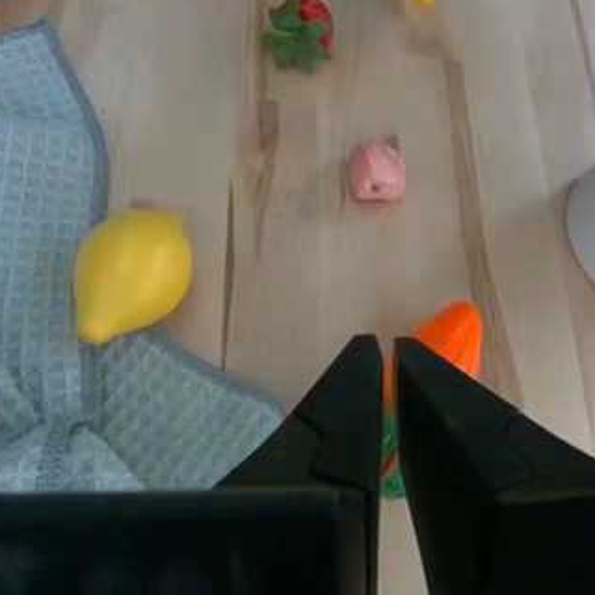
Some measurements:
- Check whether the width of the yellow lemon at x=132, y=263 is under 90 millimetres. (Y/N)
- Y.
